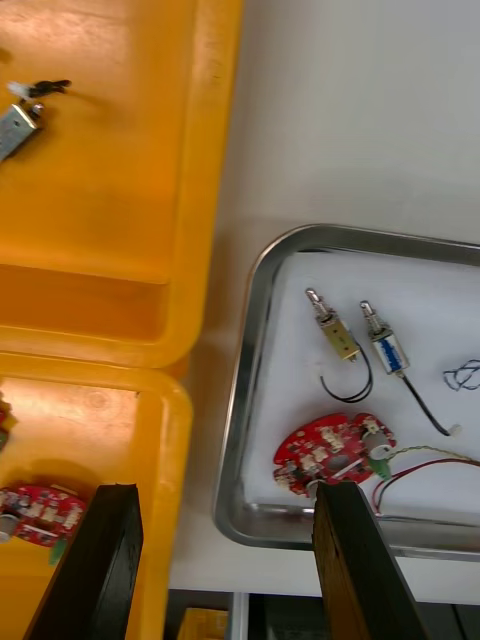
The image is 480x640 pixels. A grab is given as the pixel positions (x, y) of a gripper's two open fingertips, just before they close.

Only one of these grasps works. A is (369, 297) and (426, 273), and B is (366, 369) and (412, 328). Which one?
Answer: B

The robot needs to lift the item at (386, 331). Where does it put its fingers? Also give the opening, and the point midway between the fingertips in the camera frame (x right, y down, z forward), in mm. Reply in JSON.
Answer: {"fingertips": [[361, 360], [414, 337]], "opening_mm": 38, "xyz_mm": [106, 26, 265]}

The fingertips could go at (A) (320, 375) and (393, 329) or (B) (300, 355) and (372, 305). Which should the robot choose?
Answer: B

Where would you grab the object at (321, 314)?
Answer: [[308, 339], [355, 310]]

